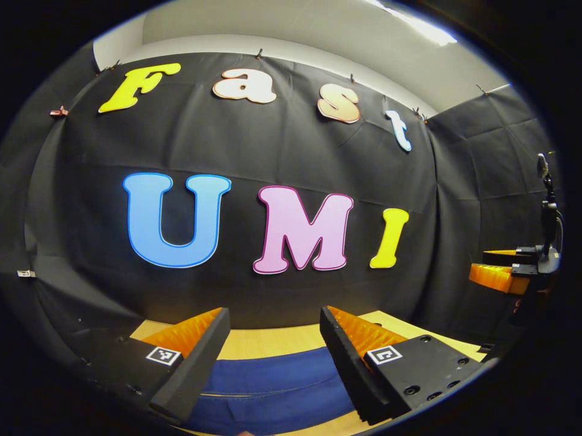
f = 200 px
[request] Tell me how far into the scene the pale wooden tabletop at column 268, row 342 sits, measured from the camera. (in inches) Tell me briefly.
[reply] Its depth is about 22.4 inches.
[request] So how far away from us is pixel column 222, row 204 in this picture? (in inches) Tell me briefly.
[reply] Pixel column 222, row 204 sits about 20.8 inches away.
[request] Estimate how far from the lens pixel column 362, row 189 is. (in inches) Tell me briefly.
[reply] Around 26.9 inches.
[request] Give me the depth of pixel column 287, row 91. (in inches) Tell me briefly.
[reply] About 24.1 inches.
[request] How far is pixel column 231, row 287 from me, looking through this camera? (in inches) Tell me briefly.
[reply] Estimated at 21.7 inches.
[request] Is the distance from the camera to pixel column 248, row 244 smaller than the distance from the camera to pixel column 339, row 192?
[reply] yes
[request] Using depth, how far is pixel column 362, row 189 from the pale wooden tabletop at column 268, row 342? (in inches) Tell me briefly.
[reply] roughly 28.7 inches
[request] I'd like to know the distance between pixel column 231, row 287 and pixel column 339, row 192. (in inches) Tell me briefly.
[reply] It's about 19.9 inches.
